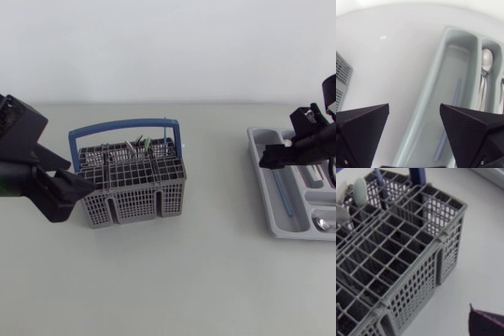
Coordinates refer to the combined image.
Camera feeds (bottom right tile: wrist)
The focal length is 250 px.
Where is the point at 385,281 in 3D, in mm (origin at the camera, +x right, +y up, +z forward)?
(-32, -28, 237)

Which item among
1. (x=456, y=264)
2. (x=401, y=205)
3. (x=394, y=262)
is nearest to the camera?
(x=394, y=262)

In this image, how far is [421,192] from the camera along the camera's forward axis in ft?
0.998

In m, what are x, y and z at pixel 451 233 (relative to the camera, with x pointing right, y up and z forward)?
(0.038, 0.022, 0.299)

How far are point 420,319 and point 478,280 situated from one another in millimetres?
104

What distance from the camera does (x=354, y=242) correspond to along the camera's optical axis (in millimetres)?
258

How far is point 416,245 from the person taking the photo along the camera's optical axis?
0.865 feet

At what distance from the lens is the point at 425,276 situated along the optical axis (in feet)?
0.941

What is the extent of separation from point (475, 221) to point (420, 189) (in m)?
0.170

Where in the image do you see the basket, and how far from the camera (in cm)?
[381, 258], 26.1 cm

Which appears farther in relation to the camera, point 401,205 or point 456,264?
point 456,264

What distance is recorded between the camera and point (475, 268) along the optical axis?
0.380 meters

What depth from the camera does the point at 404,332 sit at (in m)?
0.323

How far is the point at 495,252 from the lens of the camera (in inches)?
15.63

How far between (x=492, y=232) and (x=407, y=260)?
21.7 centimetres

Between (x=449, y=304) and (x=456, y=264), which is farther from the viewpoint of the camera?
(x=456, y=264)

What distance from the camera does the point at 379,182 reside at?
326 millimetres

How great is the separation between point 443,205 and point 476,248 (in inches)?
5.46
